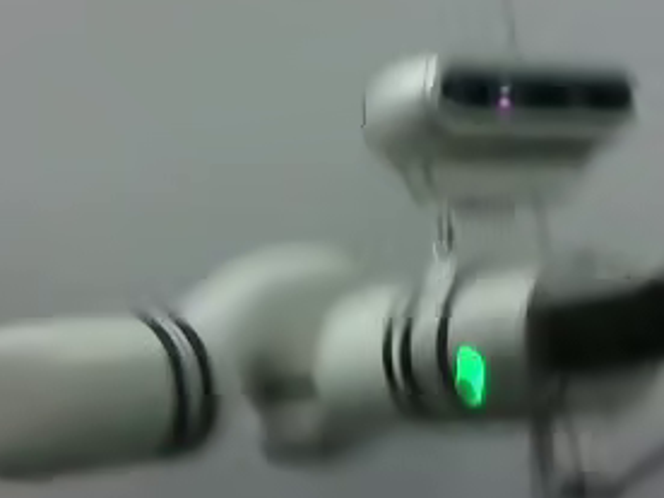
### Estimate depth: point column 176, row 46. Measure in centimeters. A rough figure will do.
About 76 centimeters.

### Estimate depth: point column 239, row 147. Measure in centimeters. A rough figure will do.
About 75 centimeters.

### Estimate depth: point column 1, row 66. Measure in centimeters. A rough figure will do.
About 75 centimeters.

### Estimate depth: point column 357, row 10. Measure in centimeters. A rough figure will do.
About 76 centimeters.

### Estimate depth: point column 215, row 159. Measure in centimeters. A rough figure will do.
About 75 centimeters.

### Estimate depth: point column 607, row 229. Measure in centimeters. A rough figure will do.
About 76 centimeters.

